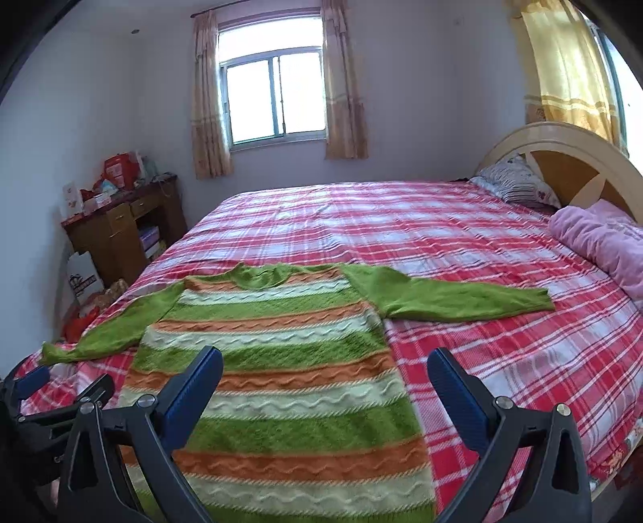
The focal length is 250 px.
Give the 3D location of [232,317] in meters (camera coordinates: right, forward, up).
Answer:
(-0.157, 0.400, -0.069)

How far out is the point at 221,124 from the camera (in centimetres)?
173.7

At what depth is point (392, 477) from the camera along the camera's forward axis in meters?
0.171

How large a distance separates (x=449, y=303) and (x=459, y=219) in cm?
52.3

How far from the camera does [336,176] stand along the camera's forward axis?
2.116 m

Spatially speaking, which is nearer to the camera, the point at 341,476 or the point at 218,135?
the point at 341,476

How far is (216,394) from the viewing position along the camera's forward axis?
265mm

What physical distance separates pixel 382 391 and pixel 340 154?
80.85 inches

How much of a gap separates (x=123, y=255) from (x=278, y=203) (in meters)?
1.196

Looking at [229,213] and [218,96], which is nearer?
[229,213]

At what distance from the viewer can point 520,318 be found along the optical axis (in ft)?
1.076

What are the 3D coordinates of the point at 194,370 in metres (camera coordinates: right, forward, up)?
(-0.054, 0.088, -0.039)

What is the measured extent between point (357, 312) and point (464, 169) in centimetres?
244.2

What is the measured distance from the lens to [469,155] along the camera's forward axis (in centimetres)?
196.5

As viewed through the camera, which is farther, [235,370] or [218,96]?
[218,96]

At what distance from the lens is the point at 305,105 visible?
1851 millimetres

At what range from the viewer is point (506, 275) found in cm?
44.3
